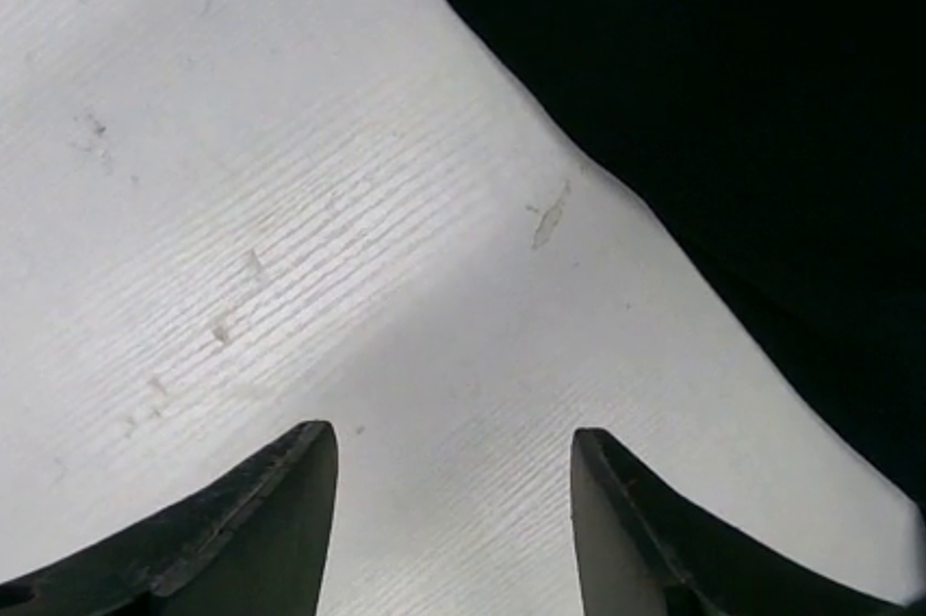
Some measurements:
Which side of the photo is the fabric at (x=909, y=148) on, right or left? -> right
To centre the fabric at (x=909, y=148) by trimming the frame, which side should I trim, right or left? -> left
